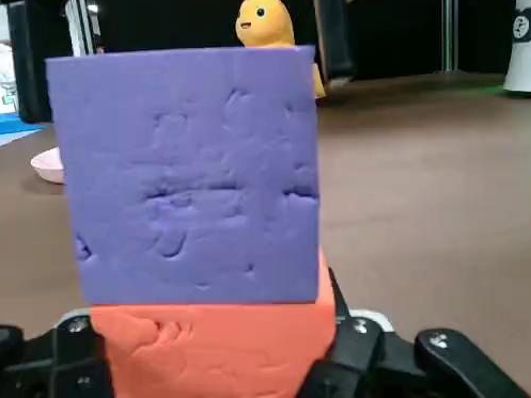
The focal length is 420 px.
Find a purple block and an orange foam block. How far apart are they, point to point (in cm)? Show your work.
Purple block: pixel (187, 146), depth ≈ 9.2 cm
Orange foam block: pixel (166, 350), depth ≈ 10.2 cm
Offset in the image plane ≈ 5.1 cm
Depth offset = 10.2 - 9.2 = 1.0 cm
Distance = √(offset in the image plane² + depth offset²) = √(5.1² + 1.0²) = 5.2 cm
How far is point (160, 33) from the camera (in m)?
1.30
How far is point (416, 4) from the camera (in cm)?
131.7
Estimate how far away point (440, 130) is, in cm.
53.5
